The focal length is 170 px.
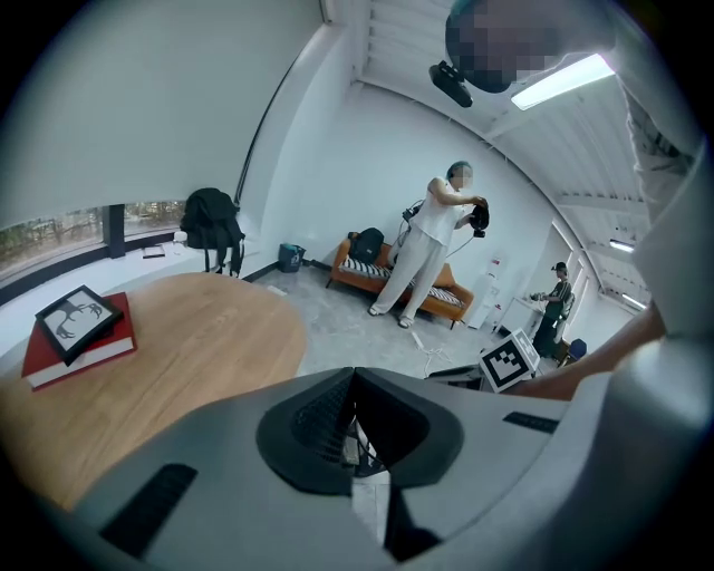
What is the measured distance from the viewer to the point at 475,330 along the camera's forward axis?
7.330 feet

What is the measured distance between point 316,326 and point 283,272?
91.9 cm

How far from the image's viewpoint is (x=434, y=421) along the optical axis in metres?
0.05

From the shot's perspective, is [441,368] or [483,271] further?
[483,271]

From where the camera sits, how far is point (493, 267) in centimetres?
209.5

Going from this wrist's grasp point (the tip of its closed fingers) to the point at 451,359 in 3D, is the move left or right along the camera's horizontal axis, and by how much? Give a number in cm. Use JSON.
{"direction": "right", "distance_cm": 88.2}

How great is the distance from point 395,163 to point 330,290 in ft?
5.85

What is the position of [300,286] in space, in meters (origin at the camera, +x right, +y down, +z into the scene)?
(-0.513, -0.004, 1.633)

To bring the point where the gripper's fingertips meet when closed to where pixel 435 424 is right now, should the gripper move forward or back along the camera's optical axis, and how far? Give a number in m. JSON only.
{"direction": "back", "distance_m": 0.060}

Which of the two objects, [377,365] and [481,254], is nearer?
[377,365]

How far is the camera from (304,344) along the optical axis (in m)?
0.38

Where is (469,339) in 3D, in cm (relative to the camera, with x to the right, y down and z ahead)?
(149.8, 68.3, 184.4)

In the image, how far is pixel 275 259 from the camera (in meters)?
1.70

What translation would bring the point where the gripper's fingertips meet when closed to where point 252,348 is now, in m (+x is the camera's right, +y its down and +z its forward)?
(-0.212, 0.075, 0.196)

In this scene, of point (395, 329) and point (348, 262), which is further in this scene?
point (348, 262)

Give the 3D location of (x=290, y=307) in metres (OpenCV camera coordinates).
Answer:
(-0.187, 0.064, 0.492)

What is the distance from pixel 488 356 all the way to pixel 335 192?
2219 mm

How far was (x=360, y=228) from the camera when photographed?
6.961ft

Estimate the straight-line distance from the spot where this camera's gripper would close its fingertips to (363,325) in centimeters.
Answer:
129.9

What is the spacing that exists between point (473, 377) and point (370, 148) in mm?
2419

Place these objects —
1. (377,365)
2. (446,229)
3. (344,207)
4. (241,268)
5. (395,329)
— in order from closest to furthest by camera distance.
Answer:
(377,365) → (241,268) → (446,229) → (395,329) → (344,207)

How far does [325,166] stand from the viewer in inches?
71.98

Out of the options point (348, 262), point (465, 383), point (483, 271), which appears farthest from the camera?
point (483, 271)

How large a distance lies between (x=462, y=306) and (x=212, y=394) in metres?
2.17

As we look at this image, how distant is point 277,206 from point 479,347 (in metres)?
2.68

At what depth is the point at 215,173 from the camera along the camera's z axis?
74.6cm

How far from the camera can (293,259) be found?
69.68 inches
